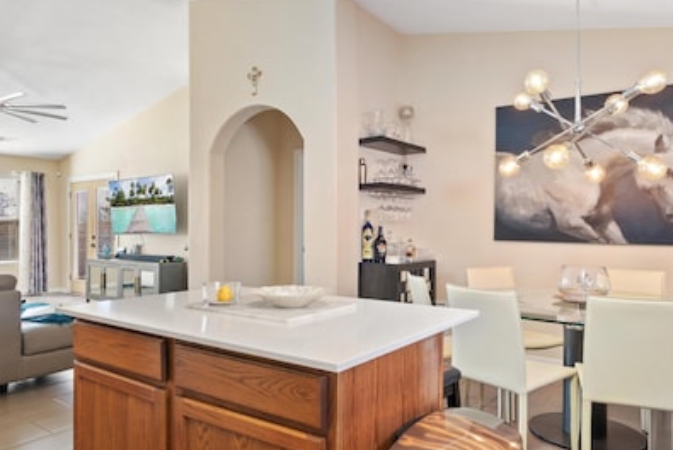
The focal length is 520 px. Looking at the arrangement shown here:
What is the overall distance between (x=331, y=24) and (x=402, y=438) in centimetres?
313

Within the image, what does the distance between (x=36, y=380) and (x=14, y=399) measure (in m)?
0.48

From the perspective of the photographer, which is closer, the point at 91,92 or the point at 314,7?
the point at 314,7

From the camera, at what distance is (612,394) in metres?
2.49

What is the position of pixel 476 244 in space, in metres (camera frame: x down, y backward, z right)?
(0.18, -4.69, 1.23)

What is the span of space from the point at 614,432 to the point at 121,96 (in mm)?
6417

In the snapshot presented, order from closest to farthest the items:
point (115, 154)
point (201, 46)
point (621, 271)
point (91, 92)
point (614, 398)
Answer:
point (614, 398)
point (621, 271)
point (201, 46)
point (91, 92)
point (115, 154)

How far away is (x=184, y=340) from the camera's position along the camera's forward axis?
1.61 m

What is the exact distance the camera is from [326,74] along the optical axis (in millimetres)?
3862

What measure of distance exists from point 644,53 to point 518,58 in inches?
35.9

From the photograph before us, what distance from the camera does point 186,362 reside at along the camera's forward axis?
1.62 metres

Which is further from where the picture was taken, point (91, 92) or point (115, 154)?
point (115, 154)

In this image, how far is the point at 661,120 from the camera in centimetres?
405

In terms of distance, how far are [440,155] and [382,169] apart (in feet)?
1.95

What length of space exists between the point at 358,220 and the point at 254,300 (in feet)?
7.01

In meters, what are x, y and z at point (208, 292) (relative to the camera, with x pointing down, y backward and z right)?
(0.28, -2.12, -0.53)

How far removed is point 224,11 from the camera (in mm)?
4277

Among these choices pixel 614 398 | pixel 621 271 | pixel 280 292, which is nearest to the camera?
pixel 280 292

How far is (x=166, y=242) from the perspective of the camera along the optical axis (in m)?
6.94

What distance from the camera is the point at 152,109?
7.21 meters

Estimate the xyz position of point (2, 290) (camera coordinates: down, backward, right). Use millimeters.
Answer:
(480, -3679, -2448)

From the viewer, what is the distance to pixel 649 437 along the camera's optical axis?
9.38 feet

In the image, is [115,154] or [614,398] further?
[115,154]
